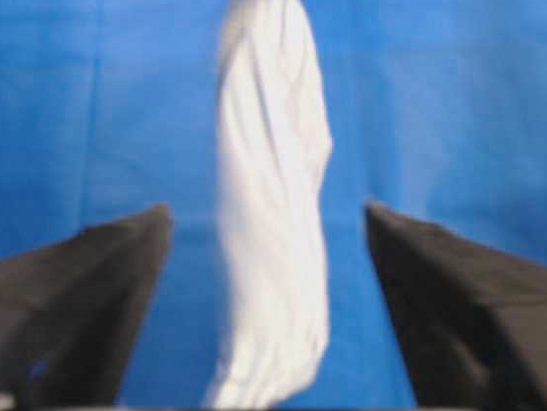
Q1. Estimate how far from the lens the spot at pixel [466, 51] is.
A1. about 66.9 centimetres

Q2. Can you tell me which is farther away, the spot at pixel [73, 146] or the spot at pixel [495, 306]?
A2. the spot at pixel [73, 146]

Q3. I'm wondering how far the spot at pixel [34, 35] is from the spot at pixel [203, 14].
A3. about 18.9 centimetres

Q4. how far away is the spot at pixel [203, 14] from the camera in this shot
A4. about 68.7 centimetres

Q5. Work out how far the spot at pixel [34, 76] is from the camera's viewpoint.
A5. about 66.2 centimetres

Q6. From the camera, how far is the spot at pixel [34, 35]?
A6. about 68.2 centimetres

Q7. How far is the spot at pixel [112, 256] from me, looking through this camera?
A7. about 12.4 centimetres

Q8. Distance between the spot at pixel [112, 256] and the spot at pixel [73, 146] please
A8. about 53.6 centimetres

